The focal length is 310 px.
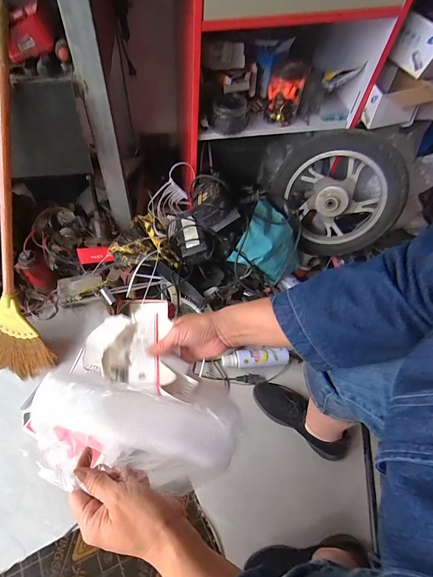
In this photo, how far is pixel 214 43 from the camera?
32.64 inches

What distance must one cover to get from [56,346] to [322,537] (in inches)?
34.44

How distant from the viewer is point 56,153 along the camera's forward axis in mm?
739

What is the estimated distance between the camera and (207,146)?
900 millimetres

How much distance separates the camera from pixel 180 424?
0.368m

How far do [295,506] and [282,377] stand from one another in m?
0.309

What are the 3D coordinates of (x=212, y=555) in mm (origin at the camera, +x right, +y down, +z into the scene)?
(-4, 244, 263)

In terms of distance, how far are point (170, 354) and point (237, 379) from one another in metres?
0.486

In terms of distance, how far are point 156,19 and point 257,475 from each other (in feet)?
4.038

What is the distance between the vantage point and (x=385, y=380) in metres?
0.416

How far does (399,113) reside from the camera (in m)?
0.856

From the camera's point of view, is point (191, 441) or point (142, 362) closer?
point (191, 441)

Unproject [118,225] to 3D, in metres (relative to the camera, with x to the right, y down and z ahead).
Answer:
(-0.336, -0.203, 1.019)

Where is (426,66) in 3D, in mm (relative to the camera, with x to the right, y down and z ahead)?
(467, -497, 824)

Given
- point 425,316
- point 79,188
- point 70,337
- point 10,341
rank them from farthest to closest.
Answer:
1. point 79,188
2. point 70,337
3. point 10,341
4. point 425,316

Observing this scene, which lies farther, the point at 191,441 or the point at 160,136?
the point at 160,136

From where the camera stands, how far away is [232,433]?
379 mm

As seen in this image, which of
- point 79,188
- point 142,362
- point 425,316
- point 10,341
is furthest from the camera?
point 79,188

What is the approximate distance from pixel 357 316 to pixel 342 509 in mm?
608

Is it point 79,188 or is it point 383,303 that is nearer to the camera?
point 383,303

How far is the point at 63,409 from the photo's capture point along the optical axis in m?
0.322

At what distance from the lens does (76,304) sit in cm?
94.6

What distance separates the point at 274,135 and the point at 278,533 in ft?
3.288
